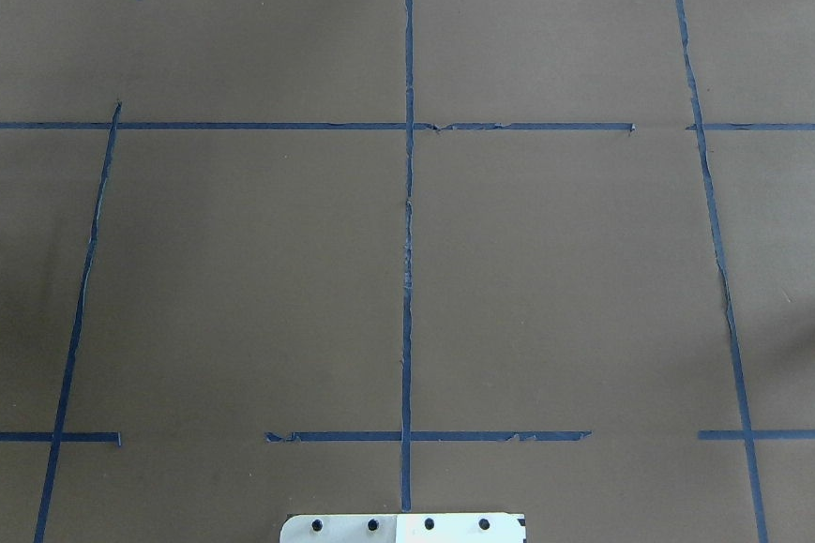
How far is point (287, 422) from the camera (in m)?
0.760
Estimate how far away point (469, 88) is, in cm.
92.1
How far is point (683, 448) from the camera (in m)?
0.757
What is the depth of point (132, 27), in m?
0.948
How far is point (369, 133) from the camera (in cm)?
89.4
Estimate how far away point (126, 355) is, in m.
0.788
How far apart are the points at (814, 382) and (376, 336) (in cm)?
53.3
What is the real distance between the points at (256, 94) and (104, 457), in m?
0.494
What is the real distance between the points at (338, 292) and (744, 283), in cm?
51.3
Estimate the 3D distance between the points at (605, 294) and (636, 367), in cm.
9.3
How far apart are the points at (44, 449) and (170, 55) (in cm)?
53.3
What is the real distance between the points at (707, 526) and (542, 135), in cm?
50.9
